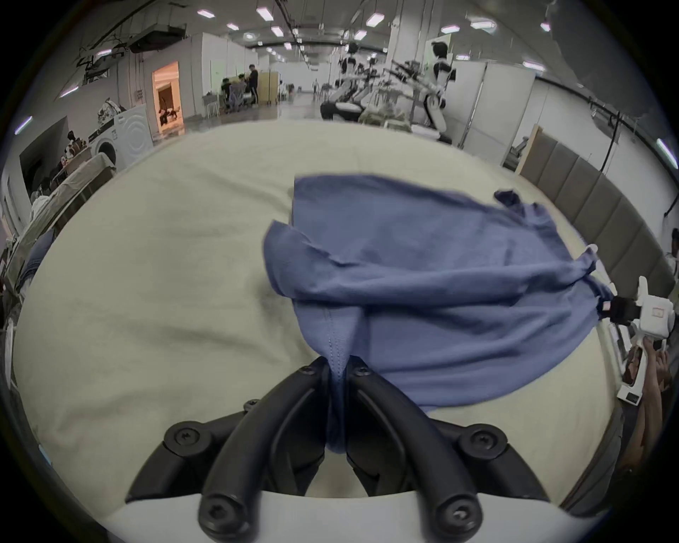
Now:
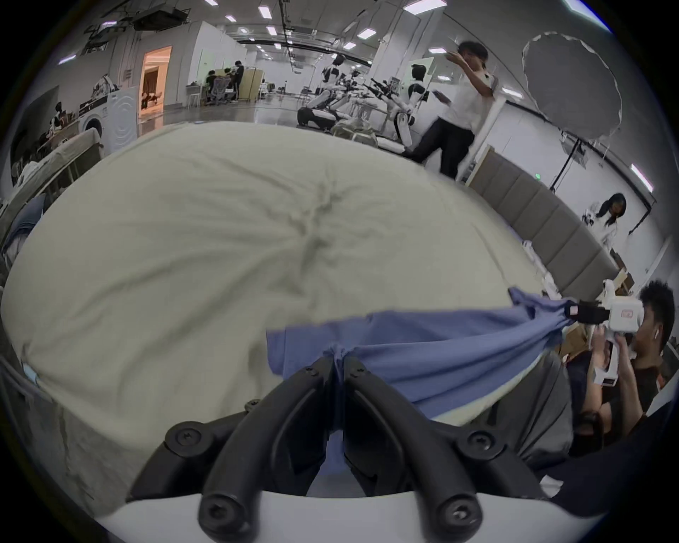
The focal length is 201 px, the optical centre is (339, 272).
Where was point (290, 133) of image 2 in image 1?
[307, 126]
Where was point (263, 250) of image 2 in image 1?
[239, 386]
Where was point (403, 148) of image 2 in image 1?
[438, 134]
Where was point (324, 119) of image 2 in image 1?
[349, 111]
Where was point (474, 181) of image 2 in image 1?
[525, 168]
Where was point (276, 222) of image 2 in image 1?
[266, 299]
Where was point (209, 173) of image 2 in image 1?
[185, 197]
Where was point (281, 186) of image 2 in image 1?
[286, 205]
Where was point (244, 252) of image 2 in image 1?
[204, 390]
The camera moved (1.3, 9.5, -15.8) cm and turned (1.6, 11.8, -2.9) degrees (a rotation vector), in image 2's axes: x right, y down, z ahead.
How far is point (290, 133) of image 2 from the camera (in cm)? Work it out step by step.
Match in image 1: (307, 126)
Lens distortion: too large to triangulate
Estimated depth ≈ 72.1 cm
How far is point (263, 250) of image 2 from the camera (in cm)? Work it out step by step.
Match in image 1: (239, 386)
Lens distortion: too large to triangulate
Estimated depth ≈ 24.0 cm
